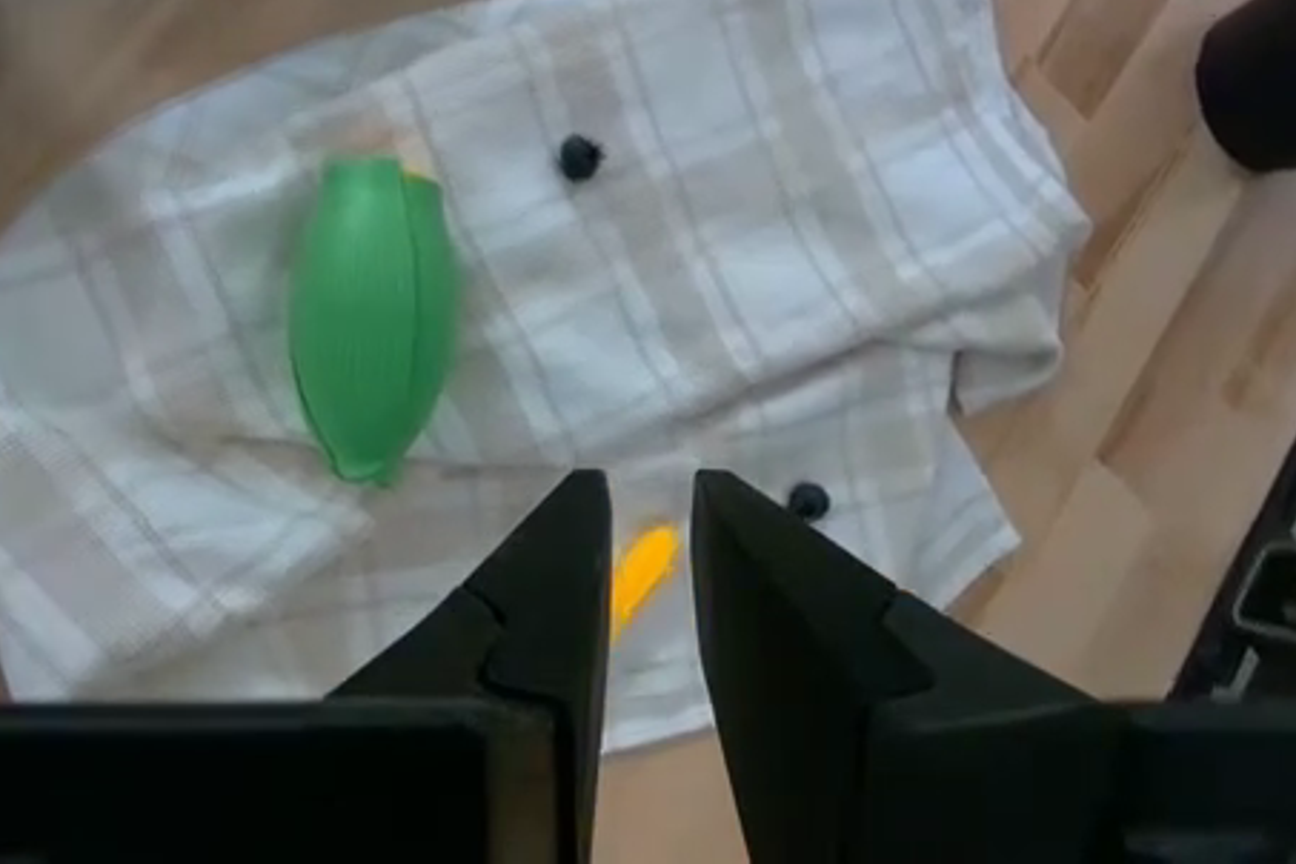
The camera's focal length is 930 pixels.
[request] The green pod — how wide is it in reality? Round it.
[reply] ~4 cm.
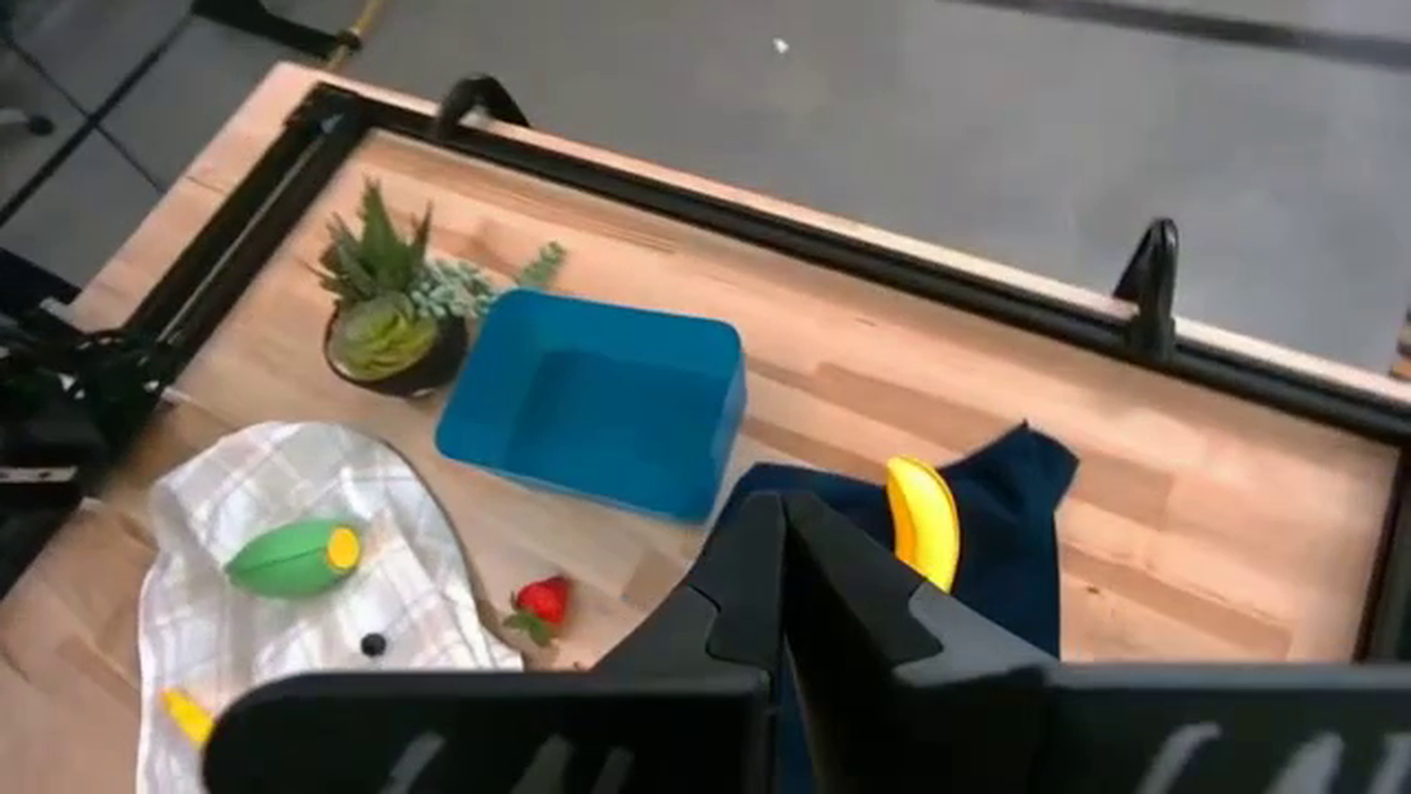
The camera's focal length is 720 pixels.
[request] The strawberry — how wide is it in reality? Round it.
[reply] ~4 cm.
